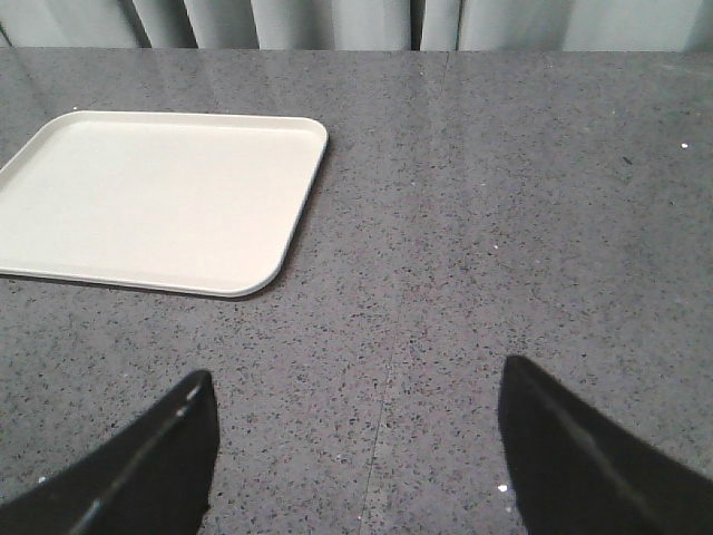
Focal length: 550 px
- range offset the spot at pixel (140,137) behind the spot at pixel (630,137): 0.07m
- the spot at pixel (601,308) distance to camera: 0.37m
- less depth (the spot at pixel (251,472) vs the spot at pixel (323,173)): The spot at pixel (251,472)
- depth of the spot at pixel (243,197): 0.48m
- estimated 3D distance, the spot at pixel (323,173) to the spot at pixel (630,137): 0.27m
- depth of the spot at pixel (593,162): 0.47m
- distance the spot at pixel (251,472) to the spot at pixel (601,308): 0.25m
